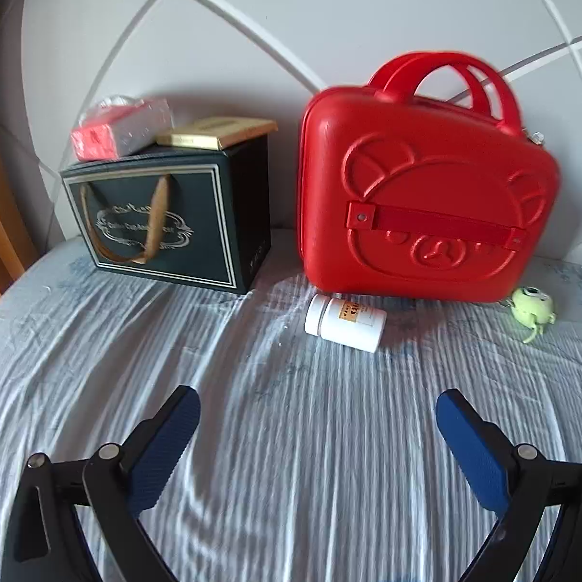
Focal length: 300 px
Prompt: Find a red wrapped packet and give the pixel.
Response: column 120, row 125

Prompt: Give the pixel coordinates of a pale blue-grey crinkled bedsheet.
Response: column 77, row 346

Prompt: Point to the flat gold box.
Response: column 216, row 133

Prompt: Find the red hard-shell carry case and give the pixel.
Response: column 427, row 193

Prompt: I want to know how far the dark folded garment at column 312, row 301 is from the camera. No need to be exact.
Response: This image doesn't seem to have a dark folded garment in it.

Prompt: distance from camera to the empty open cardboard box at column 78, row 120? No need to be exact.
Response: I can't tell, because I don't see any empty open cardboard box.

